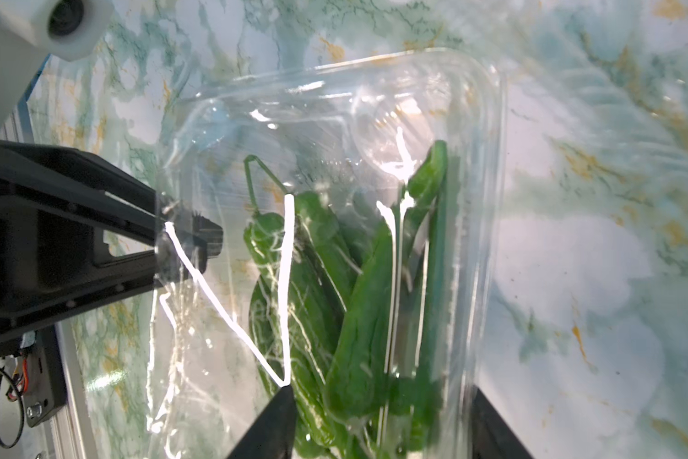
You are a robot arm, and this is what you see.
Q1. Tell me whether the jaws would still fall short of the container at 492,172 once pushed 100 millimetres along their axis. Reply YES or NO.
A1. NO.

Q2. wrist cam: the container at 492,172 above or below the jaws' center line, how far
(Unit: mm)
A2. 50 millimetres up.

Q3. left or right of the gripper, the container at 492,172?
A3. Right.

